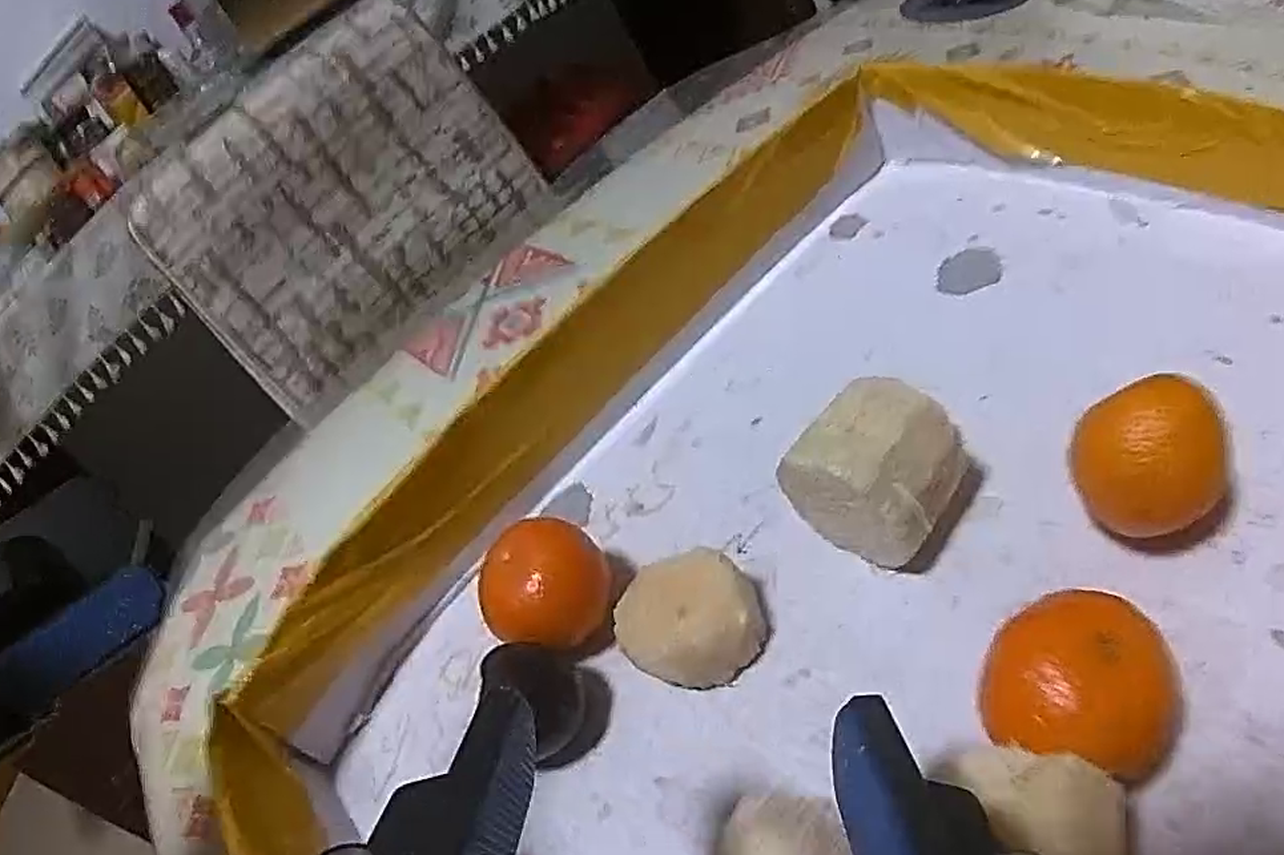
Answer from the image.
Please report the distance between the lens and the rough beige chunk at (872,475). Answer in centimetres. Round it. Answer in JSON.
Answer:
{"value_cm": 16}
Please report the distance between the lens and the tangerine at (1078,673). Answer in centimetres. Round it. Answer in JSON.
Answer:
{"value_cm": 12}
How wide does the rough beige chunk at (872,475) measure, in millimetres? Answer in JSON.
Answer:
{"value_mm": 35}
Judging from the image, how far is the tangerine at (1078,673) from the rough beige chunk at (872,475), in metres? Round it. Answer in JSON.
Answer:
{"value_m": 0.06}
